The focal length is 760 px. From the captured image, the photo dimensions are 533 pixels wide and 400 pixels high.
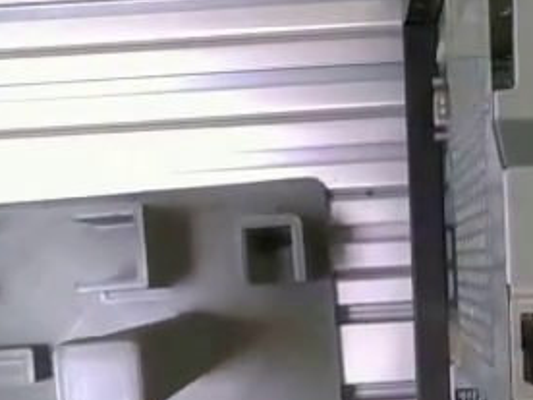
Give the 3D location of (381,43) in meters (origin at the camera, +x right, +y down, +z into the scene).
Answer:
(0.058, -0.077, 0.383)

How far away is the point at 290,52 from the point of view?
15.30 inches

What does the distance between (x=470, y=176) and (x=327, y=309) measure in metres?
0.130

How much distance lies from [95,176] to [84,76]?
51mm

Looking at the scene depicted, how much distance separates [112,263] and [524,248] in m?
0.232

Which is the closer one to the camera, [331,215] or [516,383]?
[516,383]

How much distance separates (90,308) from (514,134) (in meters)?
0.239

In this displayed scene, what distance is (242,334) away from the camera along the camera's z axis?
37.2 centimetres

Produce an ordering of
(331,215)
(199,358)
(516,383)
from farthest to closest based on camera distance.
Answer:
(331,215)
(199,358)
(516,383)

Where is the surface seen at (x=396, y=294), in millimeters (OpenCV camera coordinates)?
(65, 47, 371)

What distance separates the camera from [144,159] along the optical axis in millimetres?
393

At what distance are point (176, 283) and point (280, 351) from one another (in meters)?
0.060

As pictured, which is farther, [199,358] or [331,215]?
[331,215]

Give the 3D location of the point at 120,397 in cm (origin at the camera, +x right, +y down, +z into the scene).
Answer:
(-4.4, 6.1, 23.5)

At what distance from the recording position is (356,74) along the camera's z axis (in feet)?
1.258

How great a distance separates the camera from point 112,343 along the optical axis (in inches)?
9.39

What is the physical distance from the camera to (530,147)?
20.7 cm

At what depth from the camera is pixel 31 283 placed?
38.5 cm

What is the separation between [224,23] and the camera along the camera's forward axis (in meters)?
0.395

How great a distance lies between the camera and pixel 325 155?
0.382 m

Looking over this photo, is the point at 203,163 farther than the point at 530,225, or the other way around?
the point at 203,163

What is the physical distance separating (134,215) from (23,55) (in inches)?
4.63

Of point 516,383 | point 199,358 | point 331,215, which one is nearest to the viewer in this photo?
point 516,383
